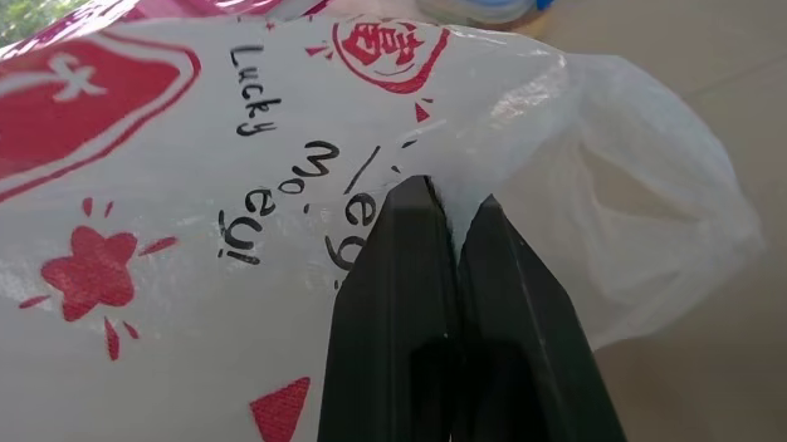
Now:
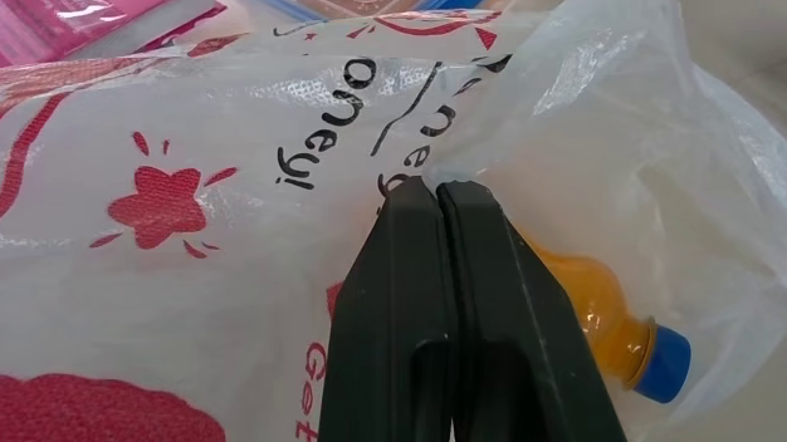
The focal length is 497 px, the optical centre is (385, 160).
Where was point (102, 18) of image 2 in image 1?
[253, 4]
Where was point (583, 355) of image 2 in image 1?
on the gripper
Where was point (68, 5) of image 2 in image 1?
out of view
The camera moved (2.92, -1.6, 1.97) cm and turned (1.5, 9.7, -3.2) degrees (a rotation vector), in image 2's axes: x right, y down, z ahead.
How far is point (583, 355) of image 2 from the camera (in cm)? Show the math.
Match in image 1: it moves with the camera, so can't triangulate
Depth ≈ 6.0 cm
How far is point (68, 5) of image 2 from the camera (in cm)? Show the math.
Match in image 1: out of view, so can't triangulate
Depth ≈ 26.7 cm
